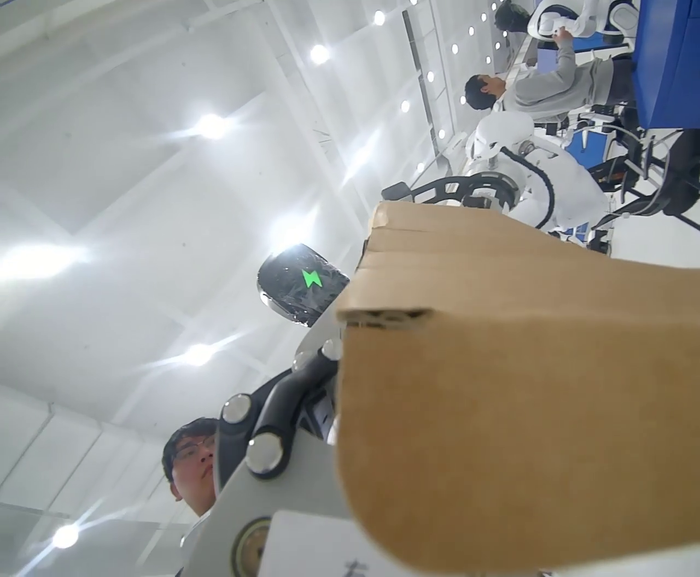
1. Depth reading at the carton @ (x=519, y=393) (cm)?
5.0 cm.
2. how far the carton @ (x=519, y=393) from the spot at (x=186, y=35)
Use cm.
390.9 cm.
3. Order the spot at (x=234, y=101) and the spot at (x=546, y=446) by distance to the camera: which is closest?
The spot at (x=546, y=446).
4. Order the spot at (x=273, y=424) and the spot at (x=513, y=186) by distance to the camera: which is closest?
The spot at (x=273, y=424).
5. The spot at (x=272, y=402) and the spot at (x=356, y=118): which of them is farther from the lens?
The spot at (x=356, y=118).
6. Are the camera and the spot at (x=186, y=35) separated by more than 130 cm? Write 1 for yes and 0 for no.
1
